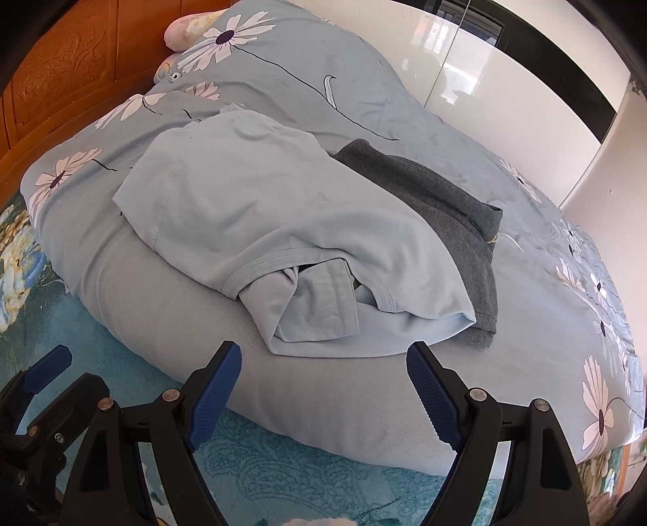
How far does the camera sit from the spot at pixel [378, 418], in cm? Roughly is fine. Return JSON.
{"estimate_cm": 14}
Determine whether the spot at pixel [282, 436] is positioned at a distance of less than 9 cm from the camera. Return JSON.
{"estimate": false}
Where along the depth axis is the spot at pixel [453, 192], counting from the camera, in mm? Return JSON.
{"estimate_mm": 224}
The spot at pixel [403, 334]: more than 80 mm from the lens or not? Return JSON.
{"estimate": true}
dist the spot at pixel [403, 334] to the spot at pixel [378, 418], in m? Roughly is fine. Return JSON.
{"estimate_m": 0.06}
